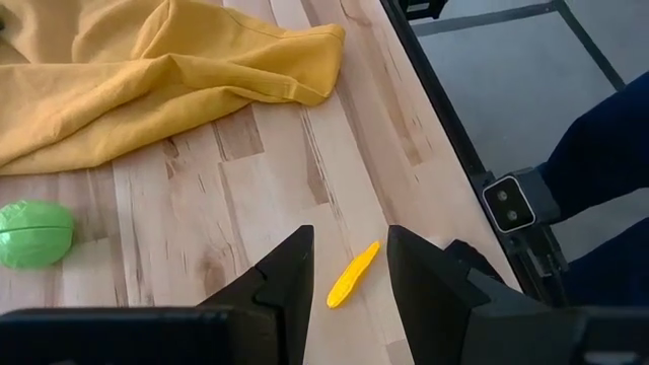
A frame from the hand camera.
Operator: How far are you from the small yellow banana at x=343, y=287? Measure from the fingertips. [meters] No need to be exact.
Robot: About 0.16m straight-line.
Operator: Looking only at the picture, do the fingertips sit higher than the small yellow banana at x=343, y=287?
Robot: Yes.
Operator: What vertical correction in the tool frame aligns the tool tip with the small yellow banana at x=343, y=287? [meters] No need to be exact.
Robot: It's 0.11m down in the gripper's frame.
